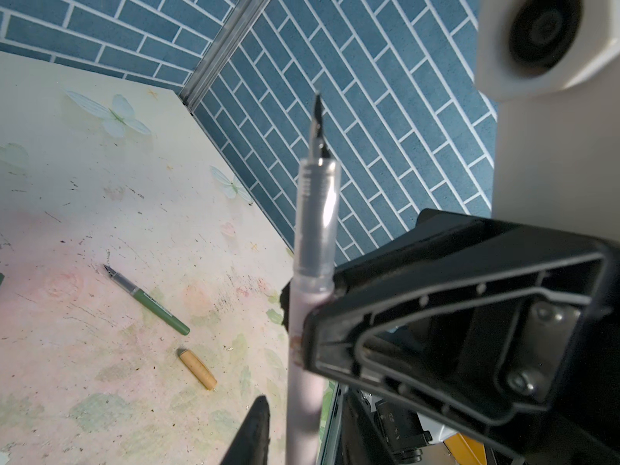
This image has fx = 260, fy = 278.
(1) Are the camera and the surface at x=89, y=290 less than 10cm apart?
Solution: no
(2) At what distance from the camera does the surface at x=111, y=366 appear? Answer in cm. Use a full sentence.
Solution: The distance from the camera to the surface at x=111, y=366 is 25.7cm.
(3) What is the distance between the camera and the surface at x=438, y=202? Answer in cm. Use a full sentence.
Solution: From where the picture was taken, the surface at x=438, y=202 is about 60.8cm away.
(4) The surface at x=477, y=100 closer than the surface at x=68, y=327?
Solution: no
(5) Distance of the surface at x=438, y=19 from the lens? Answer in cm. Use a full sentence.
Solution: Along the camera's viewing axis, the surface at x=438, y=19 is 52.4cm out.
(6) Could you estimate how far the surface at x=412, y=186 is from the camera? Answer in cm. Use a full sentence.
Solution: Seen from the camera, the surface at x=412, y=186 lies at a depth of 61.4cm.
